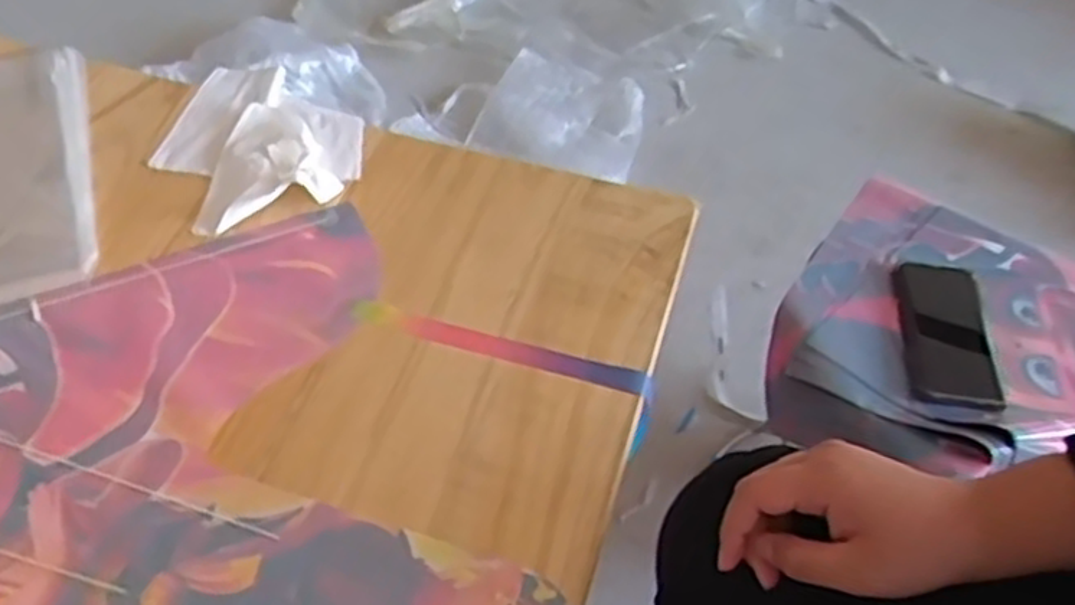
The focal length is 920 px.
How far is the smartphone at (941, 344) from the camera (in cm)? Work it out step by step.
Edge pixels: (926, 264), (960, 405)
True size parallel to the image plane ≈ 13.4 cm
Size in the image = √((960 − 926)² + (405 − 264)²) = 145 px
Distance from the camera = focal length × true size ÷ size in the image = 920 × 13.4 ÷ 145 = 85.0 cm
